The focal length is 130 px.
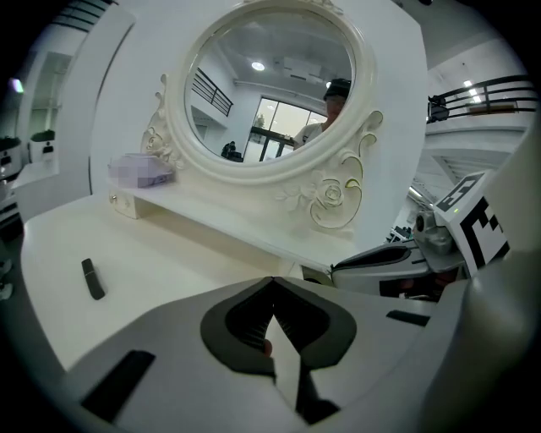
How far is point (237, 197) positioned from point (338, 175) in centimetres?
23.7

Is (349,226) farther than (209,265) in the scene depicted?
Yes

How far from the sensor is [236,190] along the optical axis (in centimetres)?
29.3

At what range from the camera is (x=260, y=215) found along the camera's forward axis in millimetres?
296

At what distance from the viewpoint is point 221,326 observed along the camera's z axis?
42 millimetres

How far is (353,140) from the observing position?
0.22m

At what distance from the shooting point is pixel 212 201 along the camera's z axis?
28.1 centimetres

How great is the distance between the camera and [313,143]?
0.756 ft

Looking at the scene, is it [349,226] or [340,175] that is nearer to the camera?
[340,175]

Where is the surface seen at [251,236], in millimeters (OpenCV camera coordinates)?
(-32, 33, 199)

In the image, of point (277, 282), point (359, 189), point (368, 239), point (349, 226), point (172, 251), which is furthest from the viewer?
point (368, 239)

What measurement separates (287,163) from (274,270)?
0.747 feet

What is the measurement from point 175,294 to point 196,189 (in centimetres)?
24.8

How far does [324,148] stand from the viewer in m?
0.23

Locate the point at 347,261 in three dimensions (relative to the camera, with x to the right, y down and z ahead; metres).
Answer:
(0.096, 0.058, 0.142)

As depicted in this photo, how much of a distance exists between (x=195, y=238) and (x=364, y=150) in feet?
1.43

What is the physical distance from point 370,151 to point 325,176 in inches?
5.75

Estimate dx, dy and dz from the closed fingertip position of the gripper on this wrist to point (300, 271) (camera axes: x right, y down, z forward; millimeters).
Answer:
(36, 33, 74)

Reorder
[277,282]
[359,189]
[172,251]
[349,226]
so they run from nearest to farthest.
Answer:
[277,282] → [172,251] → [359,189] → [349,226]

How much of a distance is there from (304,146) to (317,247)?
20.0 cm

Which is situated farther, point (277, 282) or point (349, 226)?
point (349, 226)

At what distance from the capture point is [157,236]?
8.99 inches

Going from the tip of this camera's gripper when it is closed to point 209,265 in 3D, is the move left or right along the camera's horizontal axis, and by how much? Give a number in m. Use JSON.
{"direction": "left", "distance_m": 0.127}

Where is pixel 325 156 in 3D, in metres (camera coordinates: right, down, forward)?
(0.110, -0.122, 0.235)

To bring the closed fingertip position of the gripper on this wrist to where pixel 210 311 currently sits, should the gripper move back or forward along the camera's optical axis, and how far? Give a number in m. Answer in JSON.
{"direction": "back", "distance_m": 0.061}

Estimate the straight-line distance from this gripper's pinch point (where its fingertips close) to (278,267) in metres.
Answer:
0.16

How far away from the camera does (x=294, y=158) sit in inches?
9.59
